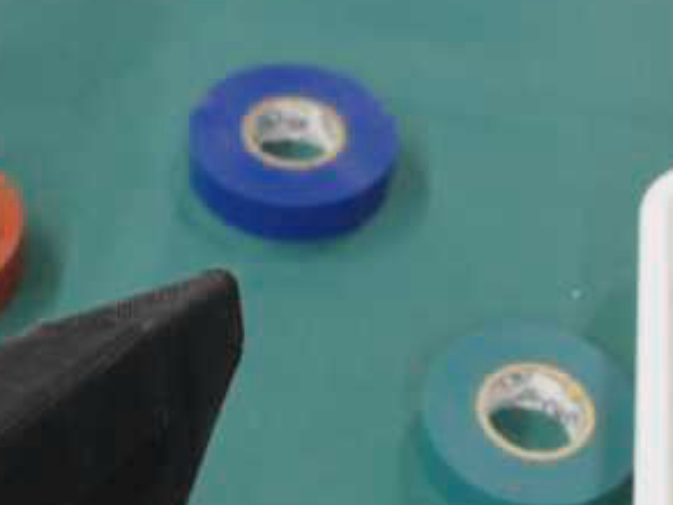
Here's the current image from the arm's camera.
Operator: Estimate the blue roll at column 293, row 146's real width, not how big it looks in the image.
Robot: 7.0 cm
